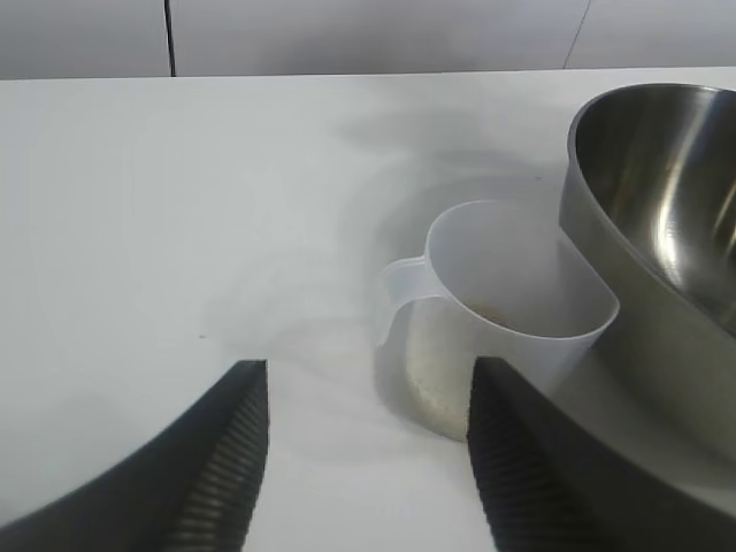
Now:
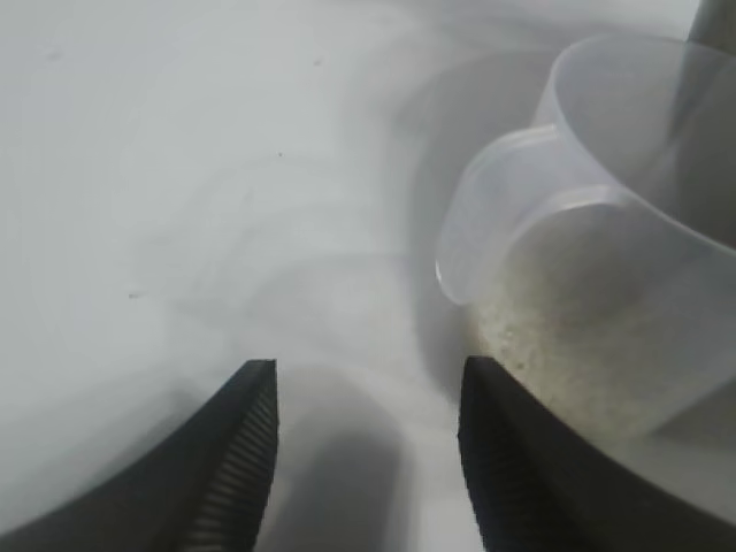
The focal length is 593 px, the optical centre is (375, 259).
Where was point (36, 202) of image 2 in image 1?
[145, 277]
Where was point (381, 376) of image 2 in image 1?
[346, 392]
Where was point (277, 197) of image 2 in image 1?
[292, 278]
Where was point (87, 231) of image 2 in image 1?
[175, 296]
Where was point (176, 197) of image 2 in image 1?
[228, 276]
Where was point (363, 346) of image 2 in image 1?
[337, 374]
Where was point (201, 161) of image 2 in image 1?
[245, 253]
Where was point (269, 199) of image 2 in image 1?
[287, 279]
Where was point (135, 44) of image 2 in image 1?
[206, 171]
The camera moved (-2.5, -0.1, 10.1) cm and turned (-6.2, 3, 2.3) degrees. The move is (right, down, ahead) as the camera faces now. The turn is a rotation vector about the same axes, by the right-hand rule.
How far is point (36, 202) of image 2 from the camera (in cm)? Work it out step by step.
Same point in image 1: (145, 277)
Lens distortion: small
With the camera's turn undone = (145, 277) rotated by (6.2, -3, -2.3) degrees = (108, 223)
Shift in x = 108 − 36 = 72 px
Pixels from centre = 108 − 375 = -267 px
Depth = (focal length × move right − pixels from centre × move ahead) / shift = (593 × (-2.5) − (-267) × 10.1) / 72 = (-1482.5 − (-2696.7)) / 72 = 1214.2 / 72 = 16.9 cm
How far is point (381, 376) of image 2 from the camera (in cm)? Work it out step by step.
Same point in image 1: (346, 392)
Lens distortion: small
With the camera's turn undone = (346, 392) rotated by (6.2, -3, -2.3) degrees = (320, 328)
Shift in x = 320 − 381 = -61 px
Pixels from centre = 320 − 375 = -55 px
Depth = (focal length × move right − pixels from centre × move ahead) / shift = (593 × (-2.5) − (-55) × 10.1) / (-61) = (-1482.5 − (-555.5)) / (-61) = -927 / (-61) = 15.2 cm
